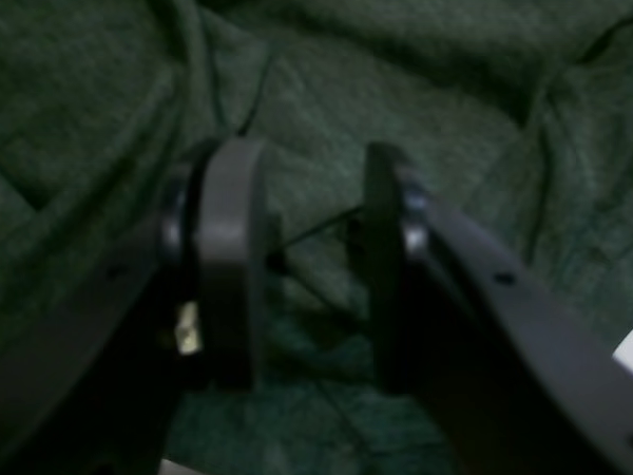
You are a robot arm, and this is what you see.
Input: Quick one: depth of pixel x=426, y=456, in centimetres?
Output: 17.7 centimetres
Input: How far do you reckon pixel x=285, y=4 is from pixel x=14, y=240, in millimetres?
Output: 111 millimetres
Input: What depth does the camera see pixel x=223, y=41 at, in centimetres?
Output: 17.8 centimetres
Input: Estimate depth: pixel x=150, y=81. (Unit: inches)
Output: 7.0 inches
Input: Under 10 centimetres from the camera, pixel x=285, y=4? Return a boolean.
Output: False
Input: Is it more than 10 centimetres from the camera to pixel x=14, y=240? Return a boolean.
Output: True
